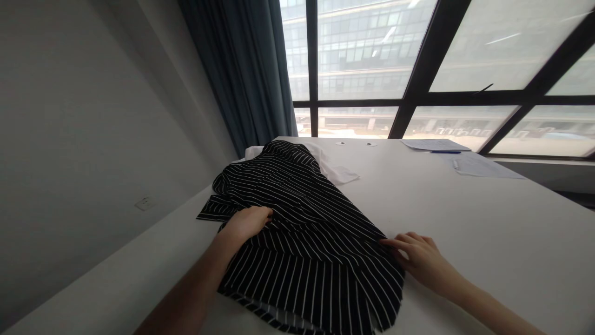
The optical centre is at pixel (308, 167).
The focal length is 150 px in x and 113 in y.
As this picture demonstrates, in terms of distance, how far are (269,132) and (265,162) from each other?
41.82 inches

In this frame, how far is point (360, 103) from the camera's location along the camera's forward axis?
4.614 ft

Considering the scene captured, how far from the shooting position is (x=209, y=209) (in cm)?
44.4

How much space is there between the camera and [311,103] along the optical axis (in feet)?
4.478

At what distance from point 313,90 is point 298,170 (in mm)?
1219

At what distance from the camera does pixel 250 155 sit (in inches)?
24.02

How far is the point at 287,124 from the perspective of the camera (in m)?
1.328

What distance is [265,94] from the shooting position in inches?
49.37

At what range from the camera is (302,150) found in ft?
1.758

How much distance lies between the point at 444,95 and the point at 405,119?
0.390 metres

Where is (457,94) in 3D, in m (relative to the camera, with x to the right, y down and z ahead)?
(1.291, -0.837, 1.263)

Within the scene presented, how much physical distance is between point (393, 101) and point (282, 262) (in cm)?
158.5

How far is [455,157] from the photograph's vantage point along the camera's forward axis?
29.56 inches

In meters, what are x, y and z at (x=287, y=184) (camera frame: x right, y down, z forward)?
(-0.065, 0.069, 0.436)

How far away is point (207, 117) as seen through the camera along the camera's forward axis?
1.291 metres

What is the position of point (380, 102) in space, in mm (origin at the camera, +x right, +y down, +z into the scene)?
(636, -773, 1304)
